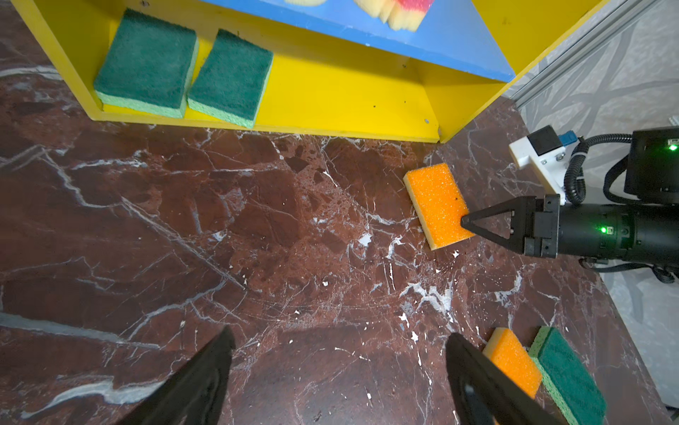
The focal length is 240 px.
Q: Looking down the gripper's axis, how far ahead of the tips is the orange sponge at (x=437, y=199), in inches? Leave out the unit.
A: 10.5
Q: how far sideways is the blue board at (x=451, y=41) from the tool tip
I need it in inches. Leave out the unit. Positive means right.
A: 5.7
Q: If I want the jaws centered on the green-topped sponge at (x=567, y=379) vertically in the wrist view, how far up or down do I go, in inches? Leave out the unit. Positive means down.
A: 10.2
Q: Estimate how far the orange sponge at (x=437, y=199) sits to the left or right of the gripper tips. I need it in inches. Leave out the unit. Positive means right.
A: 6.0
Q: Before grasping the green sponge at (x=145, y=75), what lateral and vertical alignment move is needed, in inches? Leave out the unit. Use signs: + is right and down.
A: (-7.8, -3.7)
Q: Which direction and how far sideways to align the fingertips with the green-topped sponge at (x=567, y=379), in inches? Leave out the unit. Use signs: + is right.
A: 12.7
Q: I need the approach-axis distance from the fingertips to the blue board. I need it in inches. Leave out the unit.
A: 11.4
